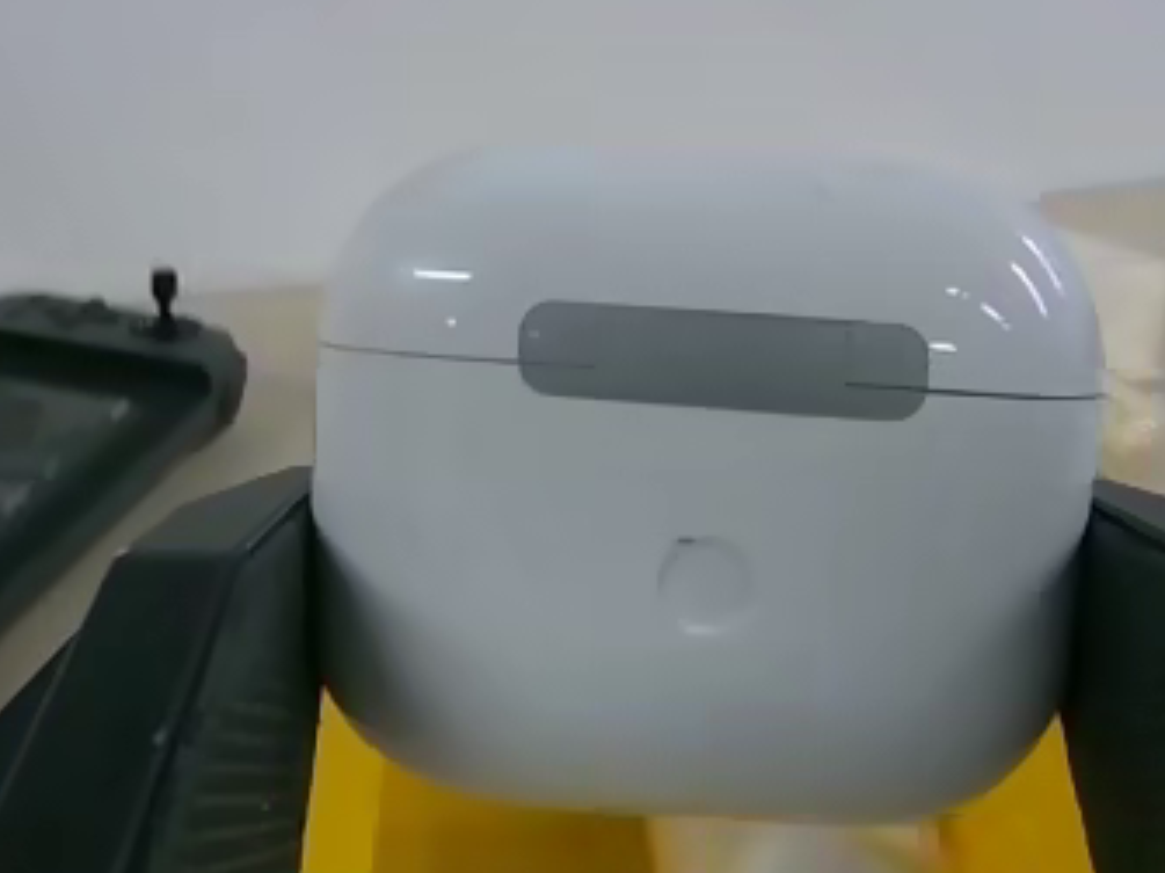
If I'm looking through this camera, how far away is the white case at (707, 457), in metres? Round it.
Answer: 0.09
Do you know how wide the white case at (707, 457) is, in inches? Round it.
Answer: 2
